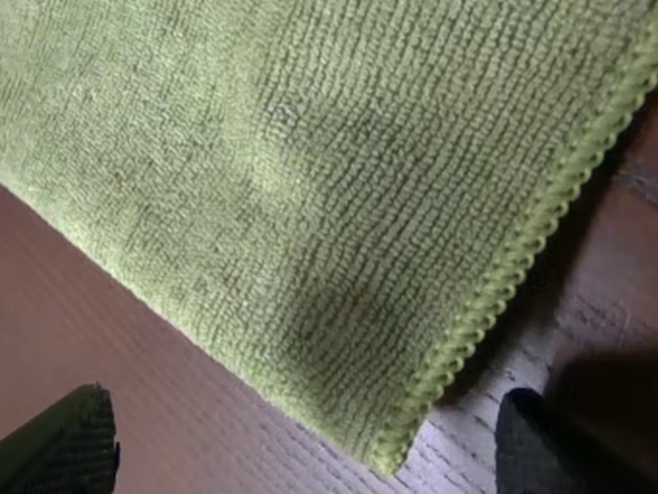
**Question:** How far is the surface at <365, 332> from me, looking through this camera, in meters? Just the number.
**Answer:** 0.10

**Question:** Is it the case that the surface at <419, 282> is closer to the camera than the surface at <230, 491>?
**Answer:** Yes.

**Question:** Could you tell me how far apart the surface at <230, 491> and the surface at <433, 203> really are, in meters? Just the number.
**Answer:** 0.10

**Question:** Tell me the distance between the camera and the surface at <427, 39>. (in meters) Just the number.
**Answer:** 0.09

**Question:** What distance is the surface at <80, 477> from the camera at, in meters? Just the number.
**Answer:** 0.08

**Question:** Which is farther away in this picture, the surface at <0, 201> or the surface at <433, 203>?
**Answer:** surface at <0, 201>

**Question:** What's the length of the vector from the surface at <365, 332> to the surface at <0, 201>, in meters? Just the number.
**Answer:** 0.16

